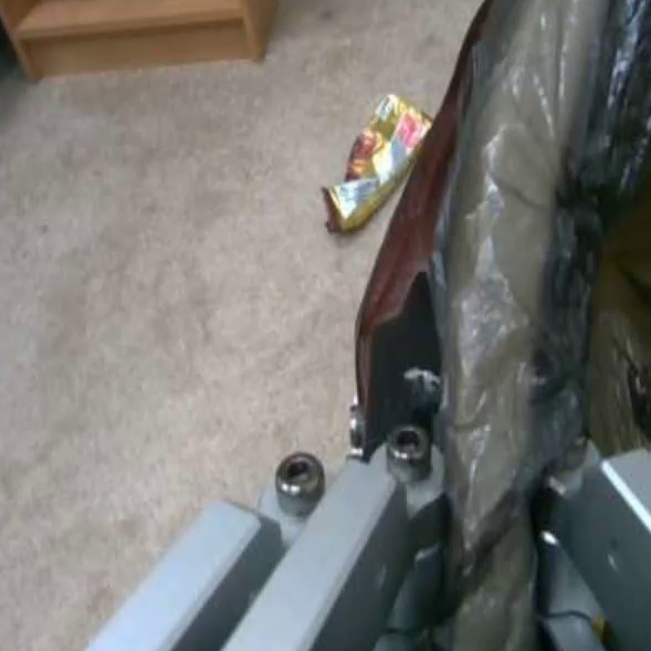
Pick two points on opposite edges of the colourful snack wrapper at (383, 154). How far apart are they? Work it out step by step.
True span ≈ 18.3 cm
Endpoints: (335, 230), (415, 106)
Apparent span = √((415 - 335)² + (230 - 106)²) = 148 px
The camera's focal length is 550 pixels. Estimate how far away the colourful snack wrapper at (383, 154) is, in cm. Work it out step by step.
Depth = focal length · true span / apparent span = 550 · 18.3 / 148 = 68.0 cm
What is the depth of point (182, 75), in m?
0.857
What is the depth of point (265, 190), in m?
0.684
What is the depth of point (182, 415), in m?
0.512
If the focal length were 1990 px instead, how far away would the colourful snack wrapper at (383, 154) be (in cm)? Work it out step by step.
Depth = focal length · true span / apparent span = 1990 · 18.3 / 148 = 246.1 cm
